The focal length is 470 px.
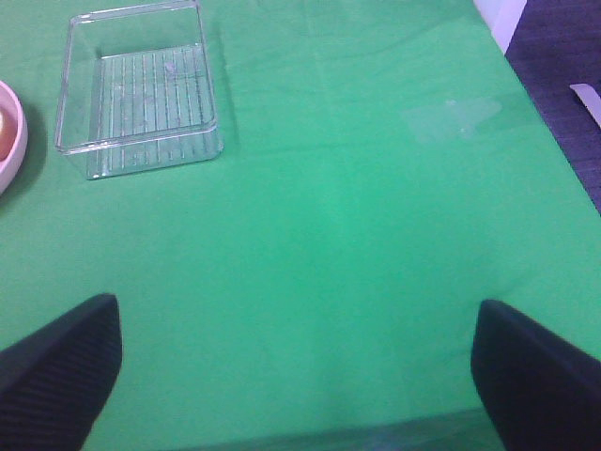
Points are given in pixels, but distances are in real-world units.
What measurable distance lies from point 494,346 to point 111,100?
460 millimetres

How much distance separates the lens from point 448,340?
32.9cm

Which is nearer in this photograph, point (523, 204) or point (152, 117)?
point (523, 204)

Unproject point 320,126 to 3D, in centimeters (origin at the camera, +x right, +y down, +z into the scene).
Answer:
(1.9, -7.9, 45.0)

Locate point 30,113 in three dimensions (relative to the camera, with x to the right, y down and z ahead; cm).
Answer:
(-26.7, -9.5, 47.0)

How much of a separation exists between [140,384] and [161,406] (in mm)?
22

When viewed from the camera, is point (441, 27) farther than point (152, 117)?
Yes

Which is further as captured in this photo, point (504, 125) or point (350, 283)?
point (504, 125)

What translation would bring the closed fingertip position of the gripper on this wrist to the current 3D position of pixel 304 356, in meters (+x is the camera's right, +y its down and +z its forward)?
(0.003, 0.071, 0.205)

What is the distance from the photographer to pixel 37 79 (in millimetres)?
498

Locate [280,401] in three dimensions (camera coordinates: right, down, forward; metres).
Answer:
(-0.013, 0.126, 0.310)

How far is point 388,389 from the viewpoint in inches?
12.30

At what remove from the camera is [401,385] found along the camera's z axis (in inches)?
12.34

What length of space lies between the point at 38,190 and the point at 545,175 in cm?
44.0

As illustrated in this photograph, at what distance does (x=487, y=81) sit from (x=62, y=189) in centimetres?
41.9

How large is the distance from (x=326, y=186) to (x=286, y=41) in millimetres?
208

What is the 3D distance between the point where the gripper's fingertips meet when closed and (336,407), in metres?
0.21

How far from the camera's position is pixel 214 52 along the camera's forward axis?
52.0 centimetres

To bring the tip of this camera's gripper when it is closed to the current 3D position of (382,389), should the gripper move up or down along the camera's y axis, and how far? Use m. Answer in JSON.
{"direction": "down", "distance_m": 0.088}

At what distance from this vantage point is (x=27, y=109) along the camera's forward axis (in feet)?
1.55

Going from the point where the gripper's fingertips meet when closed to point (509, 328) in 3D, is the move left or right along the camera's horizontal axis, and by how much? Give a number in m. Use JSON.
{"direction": "right", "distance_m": 0.046}

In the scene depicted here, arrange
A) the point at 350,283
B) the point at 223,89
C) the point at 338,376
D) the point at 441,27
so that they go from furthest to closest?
the point at 441,27 > the point at 223,89 > the point at 350,283 > the point at 338,376

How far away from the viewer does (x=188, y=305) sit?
13.73 inches

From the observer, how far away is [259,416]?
305 mm

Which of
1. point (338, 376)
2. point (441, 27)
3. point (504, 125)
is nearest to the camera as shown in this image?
point (338, 376)

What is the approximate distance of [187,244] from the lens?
1.243 feet

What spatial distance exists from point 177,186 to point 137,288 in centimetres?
9.8
